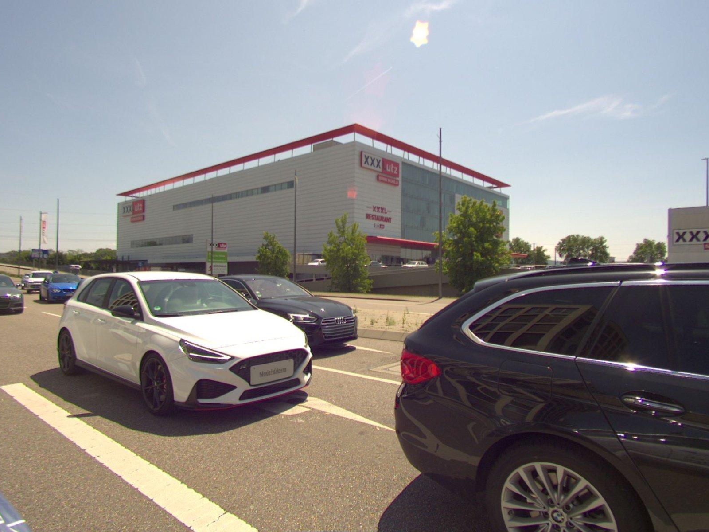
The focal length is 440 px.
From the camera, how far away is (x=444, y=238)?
36.1m

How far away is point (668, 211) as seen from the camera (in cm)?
3157

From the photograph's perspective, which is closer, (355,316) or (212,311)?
(212,311)

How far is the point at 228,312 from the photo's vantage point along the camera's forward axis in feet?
16.8

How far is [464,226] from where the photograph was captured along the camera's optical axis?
113ft

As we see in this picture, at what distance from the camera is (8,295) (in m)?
15.1

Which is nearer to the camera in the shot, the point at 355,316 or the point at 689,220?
the point at 355,316

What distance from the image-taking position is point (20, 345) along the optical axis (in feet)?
28.0

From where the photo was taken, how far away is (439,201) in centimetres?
3087

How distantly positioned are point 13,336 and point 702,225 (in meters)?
37.2

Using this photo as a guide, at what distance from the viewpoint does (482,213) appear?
1362 inches

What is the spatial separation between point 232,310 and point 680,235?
115 feet

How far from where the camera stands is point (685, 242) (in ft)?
102

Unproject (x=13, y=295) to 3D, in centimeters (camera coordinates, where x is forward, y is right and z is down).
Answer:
(1521, -1223, 104)

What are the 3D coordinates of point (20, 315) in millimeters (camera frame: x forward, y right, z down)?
(15281, -12020, 1727)

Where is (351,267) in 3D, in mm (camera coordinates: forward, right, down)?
(42538, -291, 162)

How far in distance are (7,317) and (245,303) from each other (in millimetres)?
13356

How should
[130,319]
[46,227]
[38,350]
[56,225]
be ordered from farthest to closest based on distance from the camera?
[46,227] → [56,225] → [38,350] → [130,319]

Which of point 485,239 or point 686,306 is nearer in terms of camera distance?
point 686,306

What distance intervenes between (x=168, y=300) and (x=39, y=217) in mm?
81970

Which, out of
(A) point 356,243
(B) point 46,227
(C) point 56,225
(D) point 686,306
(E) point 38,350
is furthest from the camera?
(B) point 46,227

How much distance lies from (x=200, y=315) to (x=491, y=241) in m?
31.1

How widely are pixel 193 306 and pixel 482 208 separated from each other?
31749 mm
